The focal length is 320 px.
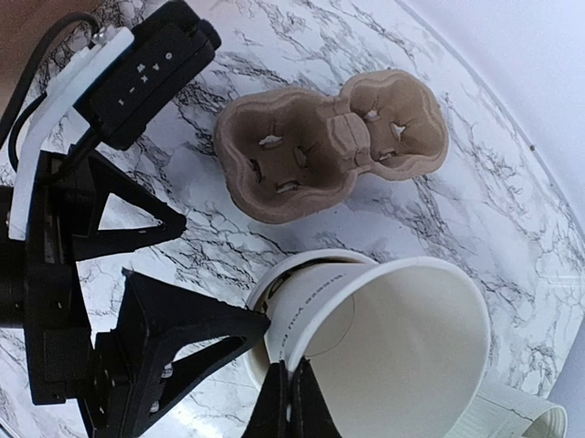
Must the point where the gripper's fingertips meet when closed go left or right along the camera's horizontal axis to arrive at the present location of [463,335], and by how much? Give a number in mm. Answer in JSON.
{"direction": "right", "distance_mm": 75}

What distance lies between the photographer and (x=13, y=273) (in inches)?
2.94

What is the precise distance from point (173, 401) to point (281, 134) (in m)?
0.233

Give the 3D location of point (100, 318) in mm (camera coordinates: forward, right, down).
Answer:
(235, -163, 89)

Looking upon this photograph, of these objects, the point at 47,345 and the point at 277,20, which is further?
the point at 277,20

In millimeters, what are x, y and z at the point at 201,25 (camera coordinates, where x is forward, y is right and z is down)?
(88, -27, -63)

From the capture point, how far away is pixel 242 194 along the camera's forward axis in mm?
226

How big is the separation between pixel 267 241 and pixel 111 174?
150 millimetres

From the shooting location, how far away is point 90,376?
0.266 ft

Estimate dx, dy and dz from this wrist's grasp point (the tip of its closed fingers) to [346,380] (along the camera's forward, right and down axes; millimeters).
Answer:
(57, 32, 36)

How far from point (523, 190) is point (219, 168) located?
15.48 inches

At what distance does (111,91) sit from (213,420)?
277 millimetres

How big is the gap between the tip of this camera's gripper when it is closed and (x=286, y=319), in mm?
22

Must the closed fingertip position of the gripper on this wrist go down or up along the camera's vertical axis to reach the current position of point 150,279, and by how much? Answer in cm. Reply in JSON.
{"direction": "up", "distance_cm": 3.4}

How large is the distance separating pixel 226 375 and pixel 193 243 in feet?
0.396

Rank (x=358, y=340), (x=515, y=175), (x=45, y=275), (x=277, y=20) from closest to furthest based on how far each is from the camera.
(x=45, y=275)
(x=358, y=340)
(x=277, y=20)
(x=515, y=175)

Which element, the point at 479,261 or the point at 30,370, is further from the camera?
the point at 479,261

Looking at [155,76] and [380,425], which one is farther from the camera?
[380,425]

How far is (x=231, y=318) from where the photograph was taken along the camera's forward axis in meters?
0.106

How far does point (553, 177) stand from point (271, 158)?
45.2cm

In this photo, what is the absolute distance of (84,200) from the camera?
0.107m

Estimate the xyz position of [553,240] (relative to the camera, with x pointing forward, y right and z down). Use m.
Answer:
(0.354, 0.404, 0.036)

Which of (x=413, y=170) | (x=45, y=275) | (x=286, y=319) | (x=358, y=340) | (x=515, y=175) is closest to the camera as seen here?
(x=45, y=275)

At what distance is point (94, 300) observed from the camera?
237 millimetres

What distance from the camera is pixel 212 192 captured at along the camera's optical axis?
269 mm

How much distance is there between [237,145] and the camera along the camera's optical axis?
0.252m

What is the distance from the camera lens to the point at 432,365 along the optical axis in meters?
0.126
